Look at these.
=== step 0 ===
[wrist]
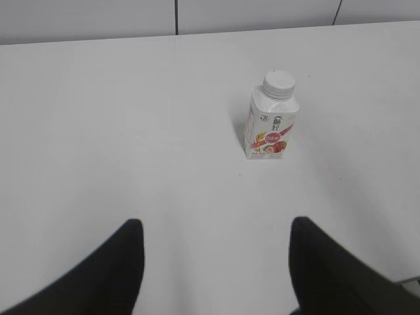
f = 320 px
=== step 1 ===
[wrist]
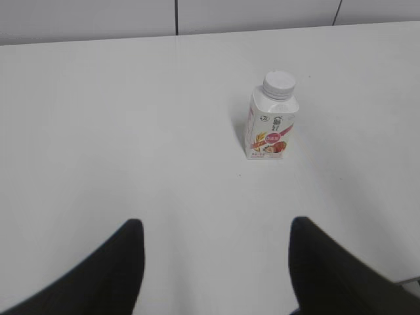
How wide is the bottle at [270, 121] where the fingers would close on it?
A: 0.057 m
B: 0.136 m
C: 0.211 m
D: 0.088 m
A
